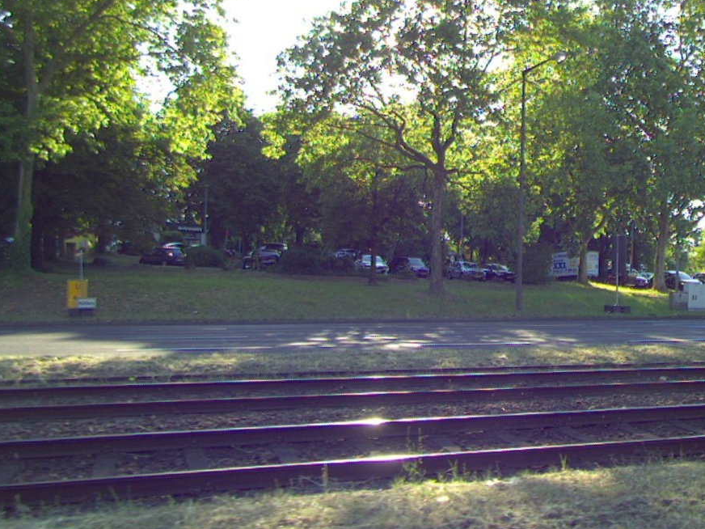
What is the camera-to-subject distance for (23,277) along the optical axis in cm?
3081

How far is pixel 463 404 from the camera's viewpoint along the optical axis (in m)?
8.72

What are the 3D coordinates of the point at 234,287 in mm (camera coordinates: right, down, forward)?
(-4613, 895, 32556)

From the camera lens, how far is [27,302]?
29004 millimetres

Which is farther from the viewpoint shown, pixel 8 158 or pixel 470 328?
pixel 8 158

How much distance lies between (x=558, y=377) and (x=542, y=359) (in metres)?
1.02

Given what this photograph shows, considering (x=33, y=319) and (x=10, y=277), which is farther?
(x=10, y=277)

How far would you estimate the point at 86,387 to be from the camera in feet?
33.4

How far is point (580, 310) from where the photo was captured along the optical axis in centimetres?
3167

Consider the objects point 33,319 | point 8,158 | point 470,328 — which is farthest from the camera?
point 8,158

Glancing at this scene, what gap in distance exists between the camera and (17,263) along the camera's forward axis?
102 ft

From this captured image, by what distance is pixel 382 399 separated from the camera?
30.8 feet

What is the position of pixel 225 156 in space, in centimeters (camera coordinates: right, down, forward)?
(-1022, -850, 6685)

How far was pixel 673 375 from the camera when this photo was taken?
10.5m

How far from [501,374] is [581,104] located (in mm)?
27912

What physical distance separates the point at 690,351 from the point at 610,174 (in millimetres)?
23027

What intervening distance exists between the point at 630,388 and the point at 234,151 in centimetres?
5926

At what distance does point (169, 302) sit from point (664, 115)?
30330mm

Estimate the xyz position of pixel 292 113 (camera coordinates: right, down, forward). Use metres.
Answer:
(-2.59, -6.42, 35.86)

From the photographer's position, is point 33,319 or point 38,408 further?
point 33,319

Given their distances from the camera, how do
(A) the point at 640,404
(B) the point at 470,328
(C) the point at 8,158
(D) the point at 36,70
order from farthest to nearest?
(D) the point at 36,70 → (C) the point at 8,158 → (B) the point at 470,328 → (A) the point at 640,404

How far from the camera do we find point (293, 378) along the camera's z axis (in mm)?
10738

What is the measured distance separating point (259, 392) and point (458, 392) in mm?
2537
